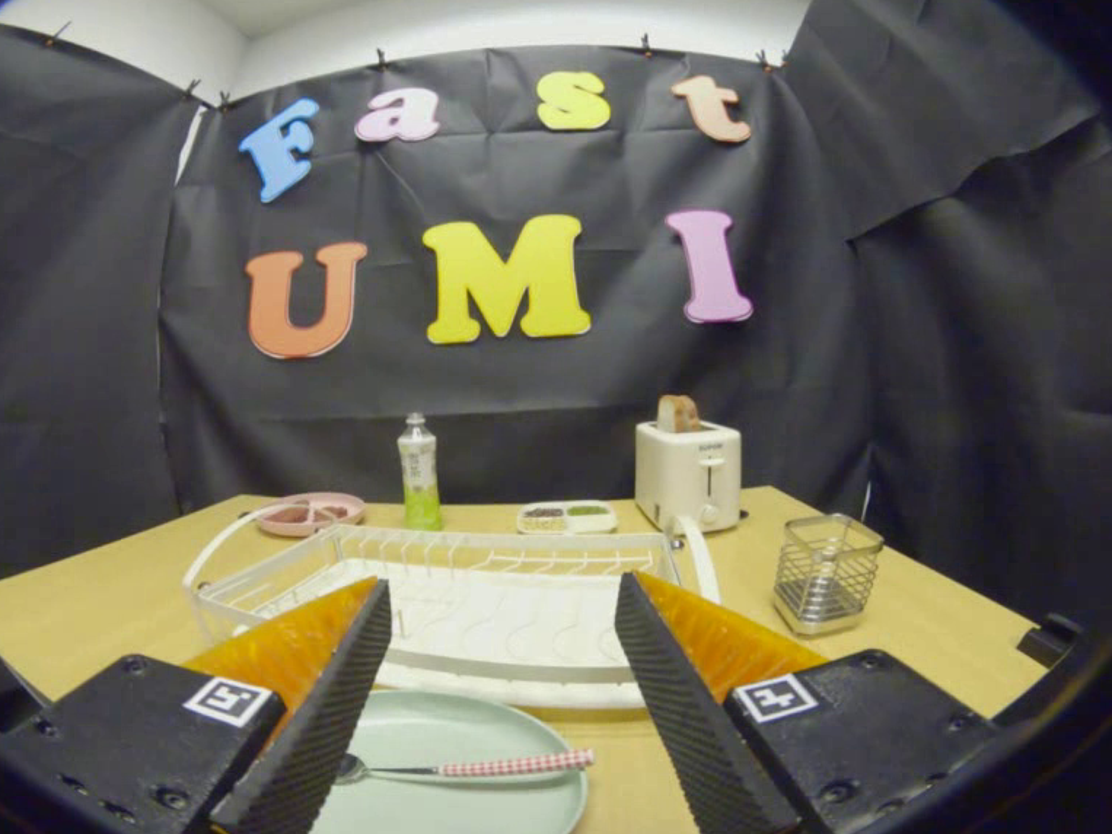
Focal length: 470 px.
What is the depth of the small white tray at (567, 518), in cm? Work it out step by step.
Real size ≈ 16.0 cm
Edges: (518, 517), (615, 517)
Size in the image = 615 - 518 = 97 px
Depth = focal length · real size / size in the image = 470 · 16.0 / 97 = 77.5 cm
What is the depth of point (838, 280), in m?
0.911
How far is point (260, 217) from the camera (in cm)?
100.2
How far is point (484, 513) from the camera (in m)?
0.828
